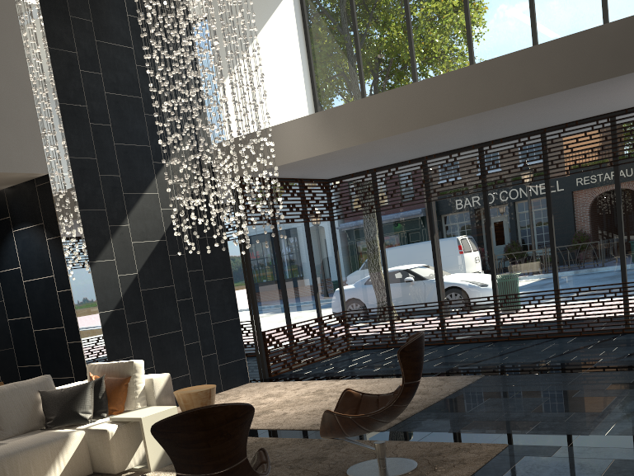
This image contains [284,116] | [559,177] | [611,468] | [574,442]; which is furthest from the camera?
[284,116]

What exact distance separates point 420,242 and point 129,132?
4660mm

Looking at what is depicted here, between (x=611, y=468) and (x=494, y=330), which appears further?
(x=494, y=330)

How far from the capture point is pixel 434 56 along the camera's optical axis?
1088 centimetres

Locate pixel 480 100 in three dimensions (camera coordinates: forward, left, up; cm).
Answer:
(808, -173, 142)

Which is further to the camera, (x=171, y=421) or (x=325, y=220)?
(x=325, y=220)

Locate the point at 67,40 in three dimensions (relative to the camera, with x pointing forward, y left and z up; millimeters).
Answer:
(8145, 2684, 2062)

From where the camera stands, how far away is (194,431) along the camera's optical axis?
9.73 ft

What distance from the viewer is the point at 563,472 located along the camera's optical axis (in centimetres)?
419

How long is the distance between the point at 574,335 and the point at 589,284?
2.33 feet

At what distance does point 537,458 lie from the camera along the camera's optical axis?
4540 mm

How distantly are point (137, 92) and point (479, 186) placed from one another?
4.83 metres

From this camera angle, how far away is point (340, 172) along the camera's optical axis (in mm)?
11196

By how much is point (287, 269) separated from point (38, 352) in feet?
13.1

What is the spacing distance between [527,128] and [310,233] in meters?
3.48

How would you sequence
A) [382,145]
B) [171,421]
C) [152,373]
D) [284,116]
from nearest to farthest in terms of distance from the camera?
[171,421]
[152,373]
[382,145]
[284,116]

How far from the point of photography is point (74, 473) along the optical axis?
17.9 ft

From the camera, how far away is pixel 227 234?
32.2 feet

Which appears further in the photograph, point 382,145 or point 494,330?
point 494,330

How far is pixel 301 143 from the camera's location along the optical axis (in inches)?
370

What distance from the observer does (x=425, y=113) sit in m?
8.43

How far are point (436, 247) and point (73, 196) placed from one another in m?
5.42

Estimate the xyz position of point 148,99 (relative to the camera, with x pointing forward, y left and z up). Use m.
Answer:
(9.01, 2.03, 1.62)
